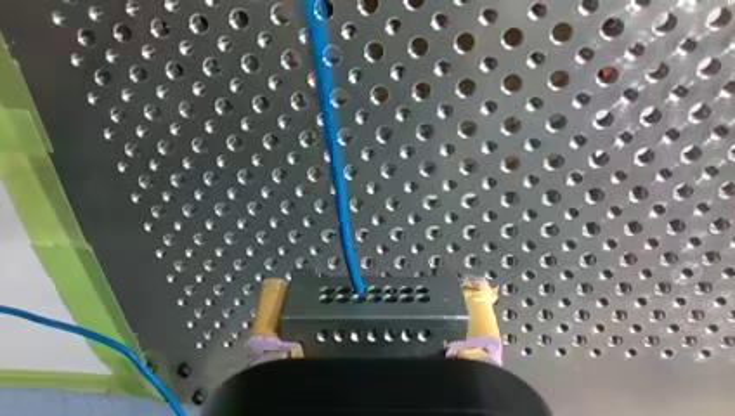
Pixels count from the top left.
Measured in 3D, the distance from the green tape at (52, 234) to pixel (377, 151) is 220 mm.
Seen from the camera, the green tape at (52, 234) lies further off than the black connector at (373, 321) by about 217 mm.
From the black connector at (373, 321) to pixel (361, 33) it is 159 mm.
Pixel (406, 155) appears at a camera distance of 266 mm.
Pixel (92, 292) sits 356 mm from the camera.
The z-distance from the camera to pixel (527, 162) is 256 mm.
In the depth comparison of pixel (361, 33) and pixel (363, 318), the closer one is pixel (363, 318).
